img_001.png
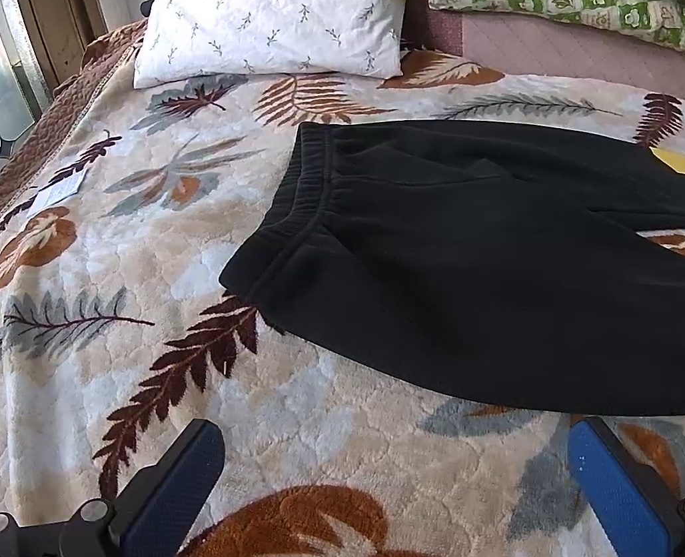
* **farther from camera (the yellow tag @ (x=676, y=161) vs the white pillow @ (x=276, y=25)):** The white pillow
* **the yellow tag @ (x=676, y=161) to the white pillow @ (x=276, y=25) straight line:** 48 cm
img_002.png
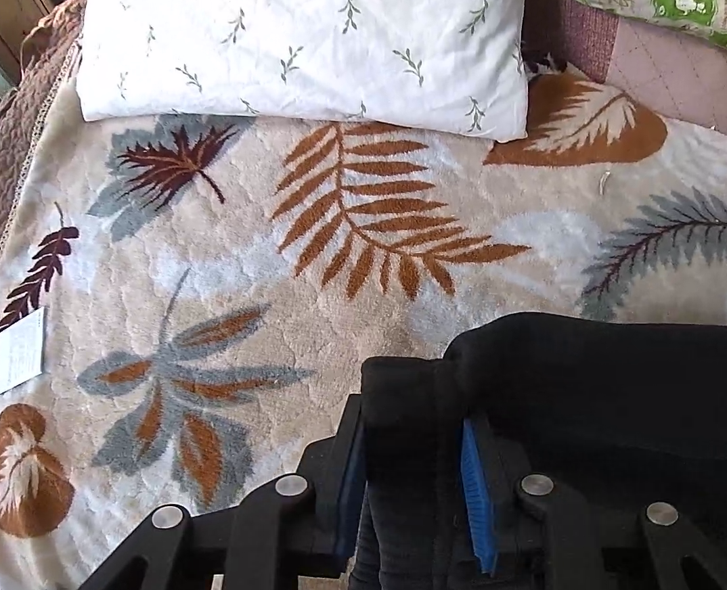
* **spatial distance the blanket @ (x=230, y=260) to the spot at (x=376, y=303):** 10 cm
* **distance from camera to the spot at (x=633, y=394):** 12 cm
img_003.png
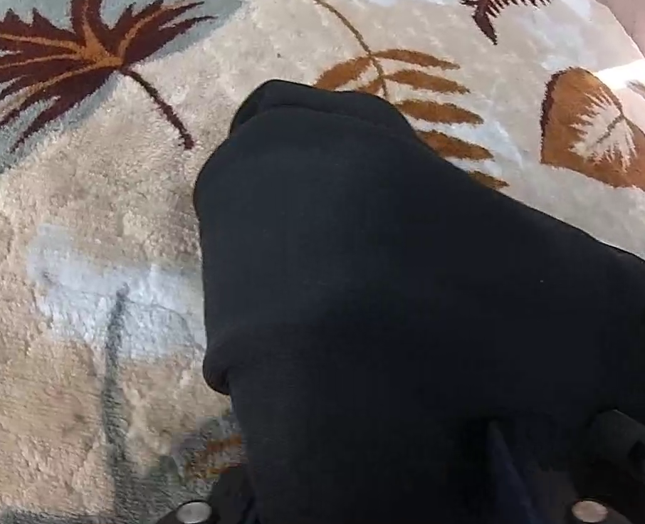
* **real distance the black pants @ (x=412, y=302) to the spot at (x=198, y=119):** 10 cm
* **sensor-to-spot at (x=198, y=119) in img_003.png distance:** 14 cm
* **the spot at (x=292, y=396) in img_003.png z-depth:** 9 cm
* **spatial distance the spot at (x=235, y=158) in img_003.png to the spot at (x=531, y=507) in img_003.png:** 11 cm
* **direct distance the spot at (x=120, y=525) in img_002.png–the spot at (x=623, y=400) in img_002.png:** 28 cm
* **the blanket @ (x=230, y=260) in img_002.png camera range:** 26 cm
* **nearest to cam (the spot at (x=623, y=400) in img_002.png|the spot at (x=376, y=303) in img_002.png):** The spot at (x=623, y=400) in img_002.png
